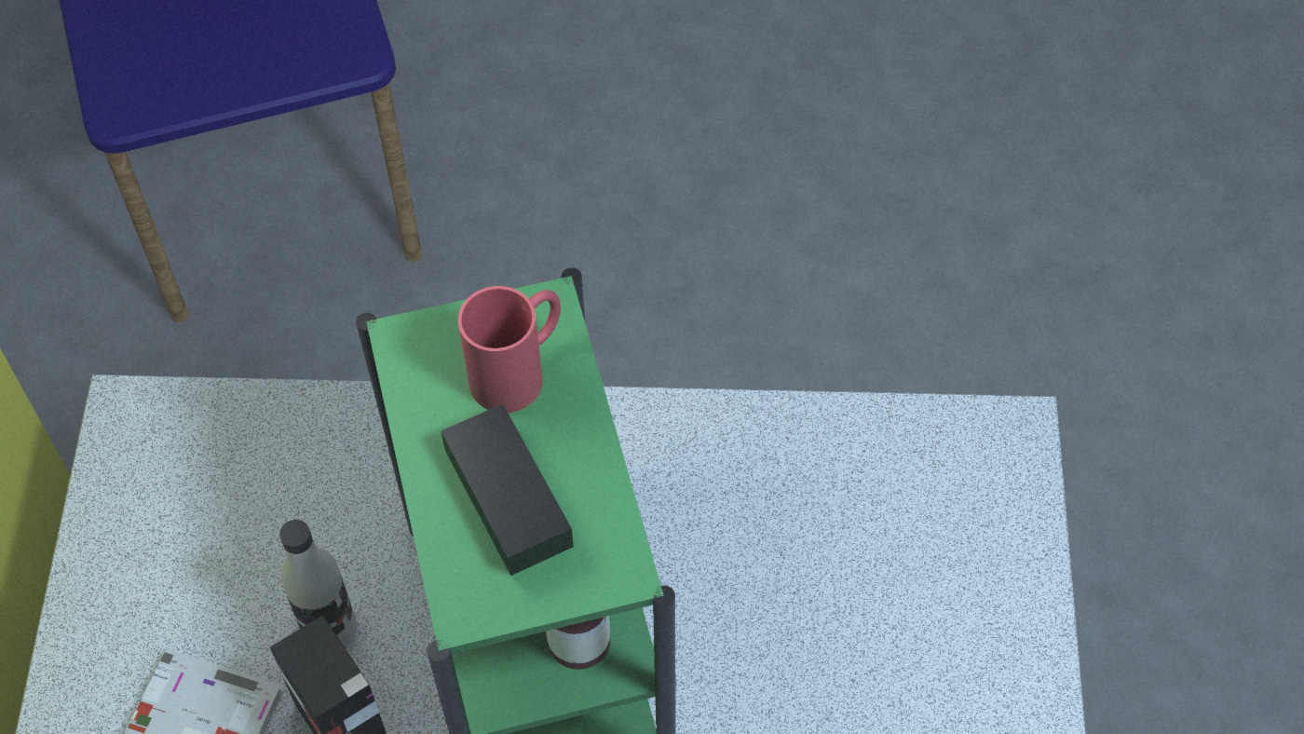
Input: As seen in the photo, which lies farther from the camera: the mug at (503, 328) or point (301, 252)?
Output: point (301, 252)
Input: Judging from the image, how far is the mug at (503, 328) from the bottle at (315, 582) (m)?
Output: 0.40
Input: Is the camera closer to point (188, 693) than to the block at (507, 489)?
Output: No.
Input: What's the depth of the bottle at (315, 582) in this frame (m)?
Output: 2.00
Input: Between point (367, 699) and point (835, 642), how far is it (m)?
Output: 0.51
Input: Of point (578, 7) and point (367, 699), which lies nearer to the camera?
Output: point (367, 699)
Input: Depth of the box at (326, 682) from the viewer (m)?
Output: 1.95
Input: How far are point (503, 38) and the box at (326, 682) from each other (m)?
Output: 1.69
